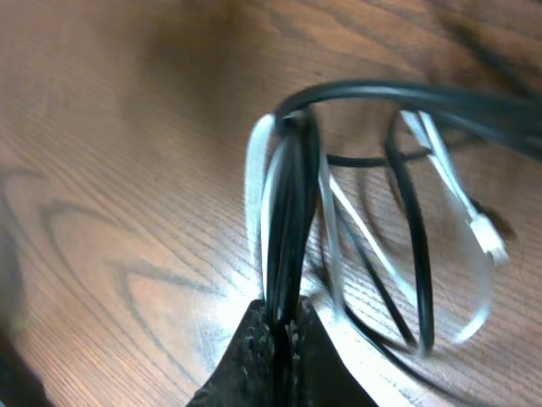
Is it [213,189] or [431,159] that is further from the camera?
[213,189]

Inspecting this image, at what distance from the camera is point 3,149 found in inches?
14.79

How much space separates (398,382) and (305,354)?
0.177 metres

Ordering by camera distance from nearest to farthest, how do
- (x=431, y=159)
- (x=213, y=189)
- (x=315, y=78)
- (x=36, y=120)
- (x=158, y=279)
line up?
(x=431, y=159) → (x=315, y=78) → (x=213, y=189) → (x=158, y=279) → (x=36, y=120)

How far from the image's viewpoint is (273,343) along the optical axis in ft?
0.236

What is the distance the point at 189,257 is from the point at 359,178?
139 mm

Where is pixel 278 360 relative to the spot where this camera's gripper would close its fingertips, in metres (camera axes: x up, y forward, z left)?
(0.006, -0.028, -0.001)

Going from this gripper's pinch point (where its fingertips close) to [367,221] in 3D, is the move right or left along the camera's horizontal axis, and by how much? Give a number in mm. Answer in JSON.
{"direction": "right", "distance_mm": 57}

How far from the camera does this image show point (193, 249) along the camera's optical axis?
273 mm

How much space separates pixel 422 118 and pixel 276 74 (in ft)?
0.320

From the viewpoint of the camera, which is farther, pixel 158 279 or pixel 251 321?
pixel 158 279

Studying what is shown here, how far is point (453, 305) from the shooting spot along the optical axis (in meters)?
0.198

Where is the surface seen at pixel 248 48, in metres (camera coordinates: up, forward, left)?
(0.106, 0.249, 0.015)

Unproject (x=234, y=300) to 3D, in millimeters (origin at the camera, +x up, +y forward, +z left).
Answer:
(-68, 259, 26)

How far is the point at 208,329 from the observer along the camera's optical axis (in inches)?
10.56

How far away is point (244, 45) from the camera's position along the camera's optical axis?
251mm

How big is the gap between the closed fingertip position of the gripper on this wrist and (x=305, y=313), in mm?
15

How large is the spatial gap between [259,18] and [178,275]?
193 mm

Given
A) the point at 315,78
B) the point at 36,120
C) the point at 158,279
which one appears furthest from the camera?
the point at 36,120

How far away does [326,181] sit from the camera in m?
0.228

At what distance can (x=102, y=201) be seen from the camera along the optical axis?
0.314 meters

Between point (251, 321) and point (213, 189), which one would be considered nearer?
point (251, 321)

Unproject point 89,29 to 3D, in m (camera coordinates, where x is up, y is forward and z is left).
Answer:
(0.151, 0.317, 0.158)

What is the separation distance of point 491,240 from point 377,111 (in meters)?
0.093

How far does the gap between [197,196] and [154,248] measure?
59 mm

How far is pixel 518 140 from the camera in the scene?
0.184 meters

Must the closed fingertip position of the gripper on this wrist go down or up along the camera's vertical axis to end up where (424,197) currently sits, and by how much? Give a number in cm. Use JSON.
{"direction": "up", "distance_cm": 3.8}
